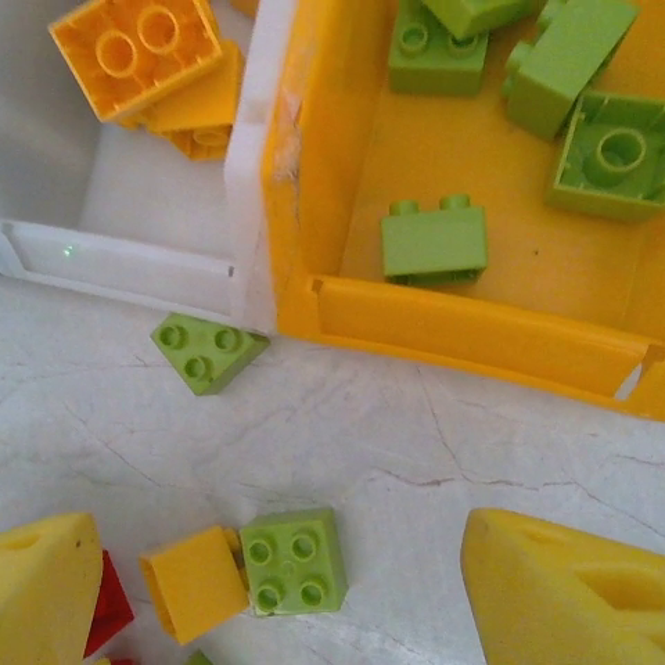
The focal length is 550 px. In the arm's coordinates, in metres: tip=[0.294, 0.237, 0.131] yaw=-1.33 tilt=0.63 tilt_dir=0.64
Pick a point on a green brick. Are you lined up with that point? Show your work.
Green brick: at (205, 351)
Spot straight below the gripper: (363, 460)
Gap right in the picture ~ -0.055 m
Gap up in the picture ~ 0.041 m
Picture right, in the arm's axes = (cos(yaw), sin(yaw)) = (cos(-1.33), sin(-1.33)) = (0.238, -0.971)
Picture up, in the arm's axes = (-sin(yaw), cos(yaw)) = (0.971, 0.238)
Move = gap right * picture right + gap up * picture up = -0.055 * (0.238, -0.971) + 0.041 * (0.971, 0.238) = (0.027, 0.063) m
New position = tip + move = (0.294, 0.237) + (0.027, 0.063) = (0.321, 0.300) m
Distance to move = sqrt(0.027**2 + 0.063**2) = 0.069 m
Lined up (within 0.02 m)? 0.069 >= 0.02, so no
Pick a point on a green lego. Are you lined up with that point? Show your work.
Green lego: at (294, 560)
Spot straight below the gripper: (363, 460)
Gap right in the picture ~ -0.023 m
Gap up in the picture ~ -0.034 m
Picture right, in the arm's axes = (cos(yaw), sin(yaw)) = (cos(-1.33), sin(-1.33)) = (0.238, -0.971)
Picture up, in the arm's axes = (-sin(yaw), cos(yaw)) = (0.971, 0.238)
Move = gap right * picture right + gap up * picture up = -0.023 * (0.238, -0.971) + (-0.034) * (0.971, 0.238) = (-0.038, 0.014) m
New position = tip + move = (0.294, 0.237) + (-0.038, 0.014) = (0.256, 0.251) m
Distance to move = sqrt((-0.038)**2 + 0.014**2) = 0.040 m
Lined up (within 0.02 m)? 0.040 >= 0.02, so no
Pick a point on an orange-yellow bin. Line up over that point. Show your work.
Orange-yellow bin: at (457, 334)
Spot straight below the gripper: (363, 460)
Gap right in the picture ~ 0.034 m
Gap up in the picture ~ 0.042 m
Picture right, in the arm's axes = (cos(yaw), sin(yaw)) = (cos(-1.33), sin(-1.33)) = (0.238, -0.971)
Picture up, in the arm's axes = (-sin(yaw), cos(yaw)) = (0.971, 0.238)
Move = gap right * picture right + gap up * picture up = 0.034 * (0.238, -0.971) + 0.042 * (0.971, 0.238) = (0.049, -0.023) m
New position = tip + move = (0.294, 0.237) + (0.049, -0.023) = (0.343, 0.214) m
Distance to move = sqrt(0.049**2 + (-0.023)**2) = 0.054 m
Lined up already (within 0.02 m)? 0.054 >= 0.02, so no
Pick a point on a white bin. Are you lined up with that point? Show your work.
White bin: at (110, 256)
Spot straight below the gripper: (363, 460)
Gap right in the picture ~ -0.081 m
Gap up in the picture ~ 0.074 m
Picture right, in the arm's axes = (cos(yaw), sin(yaw)) = (cos(-1.33), sin(-1.33)) = (0.238, -0.971)
Picture up, in the arm's axes = (-sin(yaw), cos(yaw)) = (0.971, 0.238)
Move = gap right * picture right + gap up * picture up = -0.081 * (0.238, -0.971) + 0.074 * (0.971, 0.238) = (0.053, 0.096) m
New position = tip + move = (0.294, 0.237) + (0.053, 0.096) = (0.347, 0.333) m
Distance to move = sqrt(0.053**2 + 0.096**2) = 0.110 m
Lined up (within 0.02 m)? 0.110 >= 0.02, so no
